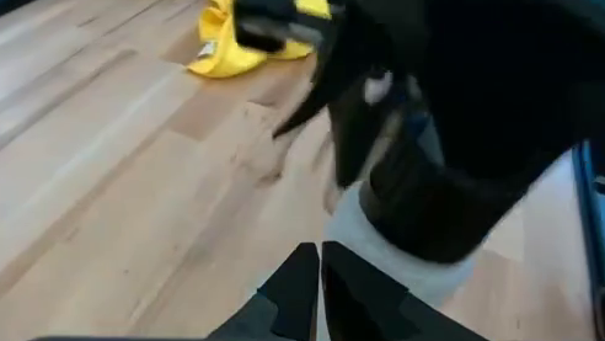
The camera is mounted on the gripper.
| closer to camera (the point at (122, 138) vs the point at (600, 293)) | The point at (600, 293). |
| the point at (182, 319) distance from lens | 29.1cm. |
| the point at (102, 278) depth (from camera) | 30.0cm. |
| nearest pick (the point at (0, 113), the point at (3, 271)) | The point at (3, 271). |
